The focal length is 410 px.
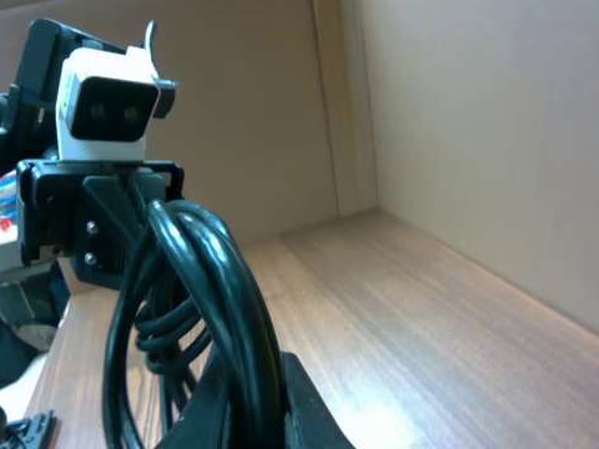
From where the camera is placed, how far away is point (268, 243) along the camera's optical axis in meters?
0.98

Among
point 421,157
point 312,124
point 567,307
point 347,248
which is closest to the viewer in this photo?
point 567,307

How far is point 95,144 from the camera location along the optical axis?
0.22 meters

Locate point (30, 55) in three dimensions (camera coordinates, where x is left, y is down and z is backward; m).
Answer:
(0.187, -0.118, -0.262)

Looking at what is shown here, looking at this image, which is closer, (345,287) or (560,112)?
(560,112)

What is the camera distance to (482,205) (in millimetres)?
705

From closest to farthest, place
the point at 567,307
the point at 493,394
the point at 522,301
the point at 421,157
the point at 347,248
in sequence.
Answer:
1. the point at 493,394
2. the point at 567,307
3. the point at 522,301
4. the point at 421,157
5. the point at 347,248

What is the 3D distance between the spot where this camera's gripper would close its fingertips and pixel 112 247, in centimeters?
15.9

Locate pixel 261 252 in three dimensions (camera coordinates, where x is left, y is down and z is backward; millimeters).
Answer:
(91, 66, -945)

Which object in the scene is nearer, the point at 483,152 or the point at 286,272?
the point at 483,152

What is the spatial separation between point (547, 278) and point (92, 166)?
0.63 m

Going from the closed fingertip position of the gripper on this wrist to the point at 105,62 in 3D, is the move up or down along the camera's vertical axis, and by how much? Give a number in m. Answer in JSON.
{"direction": "up", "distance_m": 0.120}

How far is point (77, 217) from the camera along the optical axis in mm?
220

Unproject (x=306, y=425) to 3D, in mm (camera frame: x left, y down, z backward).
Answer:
(-1, 31, -62)

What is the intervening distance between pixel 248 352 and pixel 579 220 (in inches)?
23.34

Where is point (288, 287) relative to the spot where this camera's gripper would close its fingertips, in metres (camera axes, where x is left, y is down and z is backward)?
(0.013, 0.088, -0.695)

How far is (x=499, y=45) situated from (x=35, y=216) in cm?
60.6

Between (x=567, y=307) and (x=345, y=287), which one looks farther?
(x=345, y=287)

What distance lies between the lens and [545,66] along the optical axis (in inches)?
20.67

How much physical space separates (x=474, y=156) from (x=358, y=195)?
1.256 ft

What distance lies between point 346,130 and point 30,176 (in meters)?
0.83

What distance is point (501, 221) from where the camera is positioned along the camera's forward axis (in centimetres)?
67.7

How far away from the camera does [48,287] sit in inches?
82.16

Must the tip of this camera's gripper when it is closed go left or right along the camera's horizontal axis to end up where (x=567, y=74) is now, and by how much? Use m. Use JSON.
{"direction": "right", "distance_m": 0.322}

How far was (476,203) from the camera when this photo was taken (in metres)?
0.72

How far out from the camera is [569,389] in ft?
1.62

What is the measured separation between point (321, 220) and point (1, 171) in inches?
32.26
